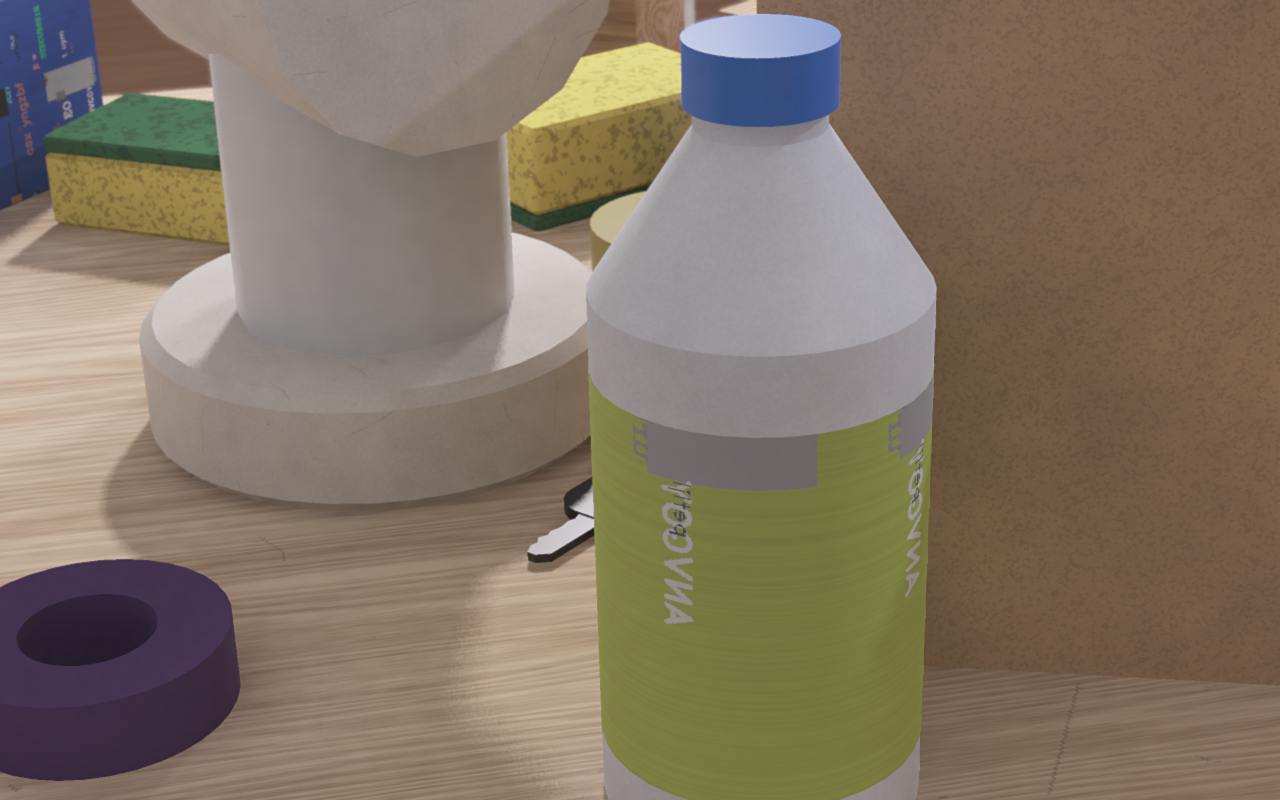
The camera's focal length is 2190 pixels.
Next, the distance between the bottle at 761,447 and the spot at pixel 890,140. (in cm) A rough figure will do. Write numbers in words.
=> Nine centimetres
Which is the more distant of the spot at pixel 492,314 and the spot at pixel 730,606?
=> The spot at pixel 492,314
distance the spot at pixel 668,527 and the spot at pixel 986,93
(in cm) A rough figure will do. Write numbers in words.
=> Twelve centimetres
How far does the camera sit from the bottle at 761,447 in cm? A rough figure will do. Write numbers in words.
=> Forty-one centimetres
Of the spot at pixel 264,262 and the spot at pixel 668,527, is the latter farther from the camera?
=> No
So how far is the spot at pixel 881,616 from the spot at pixel 264,262 in cm? A rough figure will do. Write numbers in words.
=> Twenty-four centimetres
